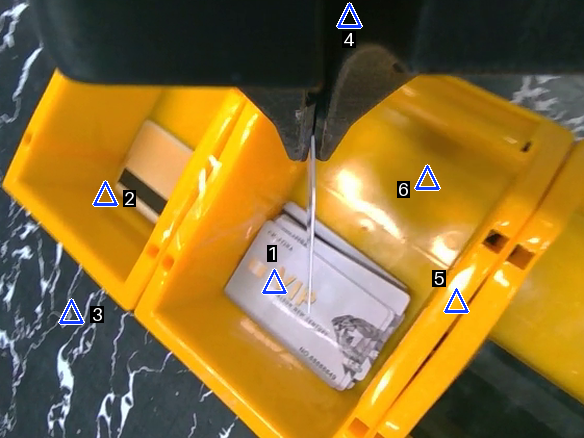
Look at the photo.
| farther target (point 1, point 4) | Point 1. |
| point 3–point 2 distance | 10.6 centimetres. |
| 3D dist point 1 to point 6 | 10.2 centimetres. |
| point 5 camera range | 16.5 centimetres. |
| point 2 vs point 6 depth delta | 6.5 centimetres. |
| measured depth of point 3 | 34.5 centimetres. |
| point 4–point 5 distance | 13.7 centimetres. |
